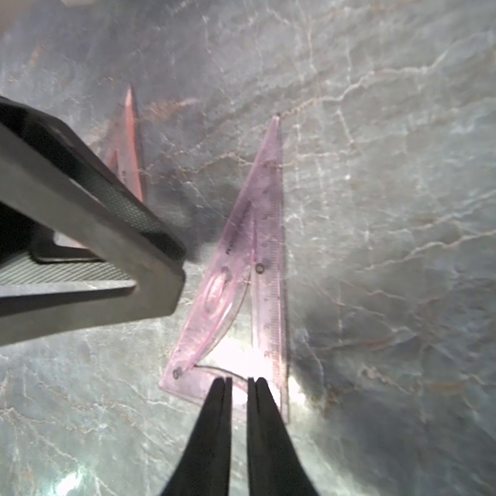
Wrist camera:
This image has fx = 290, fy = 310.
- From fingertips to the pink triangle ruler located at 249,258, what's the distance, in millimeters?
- approx. 49 millimeters
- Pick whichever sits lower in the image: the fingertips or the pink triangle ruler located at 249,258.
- the fingertips
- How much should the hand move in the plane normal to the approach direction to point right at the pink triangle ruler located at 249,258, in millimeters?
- right: 5 millimeters, then up: 25 millimeters
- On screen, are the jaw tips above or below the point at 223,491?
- above
